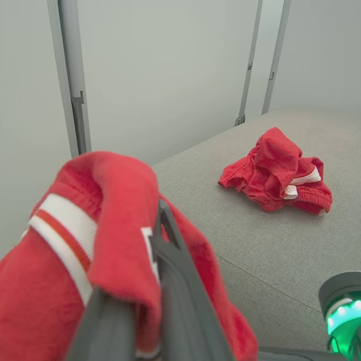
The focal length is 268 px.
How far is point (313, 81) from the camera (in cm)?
127.9
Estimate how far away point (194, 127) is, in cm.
124.4
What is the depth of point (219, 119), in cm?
141.1
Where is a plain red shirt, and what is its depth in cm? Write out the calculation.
Location: (275, 173)
Edge pixels: (247, 155), (323, 212)
Size in the image = sqrt((323 - 247)^2 + (212 - 155)^2) = 95 px
Actual size ≈ 16.4 cm
Distance = focal length * actual size / size in the image = 268 * 16.4 / 95 = 46.3 cm
